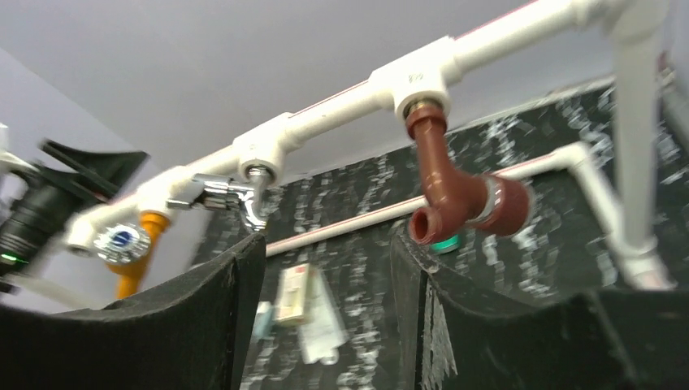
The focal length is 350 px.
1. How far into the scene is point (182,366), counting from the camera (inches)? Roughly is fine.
About 3 in.
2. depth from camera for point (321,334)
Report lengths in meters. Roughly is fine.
Close to 0.62 m.
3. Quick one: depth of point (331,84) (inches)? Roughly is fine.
29 in.
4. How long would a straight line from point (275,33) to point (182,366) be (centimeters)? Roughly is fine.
70 cm or so.
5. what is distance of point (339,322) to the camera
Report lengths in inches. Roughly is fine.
Roughly 24 in.
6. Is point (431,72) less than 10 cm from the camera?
No.
